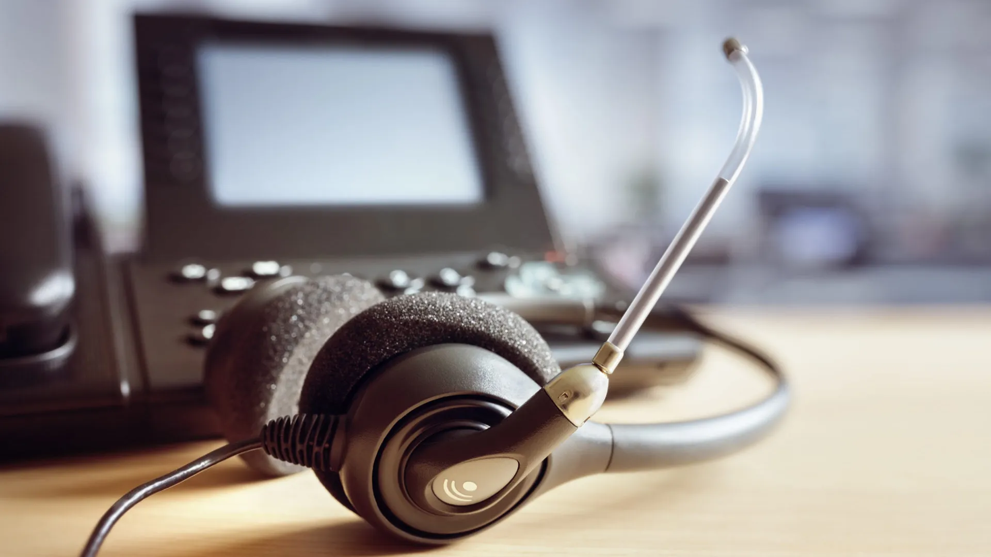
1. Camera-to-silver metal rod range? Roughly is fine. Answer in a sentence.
The range from the camera to the silver metal rod is 254 millimeters.
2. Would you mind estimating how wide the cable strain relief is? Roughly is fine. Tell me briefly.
The cable strain relief measures 11 millimeters across.
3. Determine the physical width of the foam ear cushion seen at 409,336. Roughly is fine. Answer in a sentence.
The real-world width of the foam ear cushion seen at 409,336 is close to 53 millimeters.
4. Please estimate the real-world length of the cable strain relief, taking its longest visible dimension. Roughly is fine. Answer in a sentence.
The longest visible dimension of the cable strain relief is 18 millimeters.
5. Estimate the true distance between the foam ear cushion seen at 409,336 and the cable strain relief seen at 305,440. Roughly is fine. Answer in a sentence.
The distance of the foam ear cushion seen at 409,336 from the cable strain relief seen at 305,440 is about 33 millimeters.
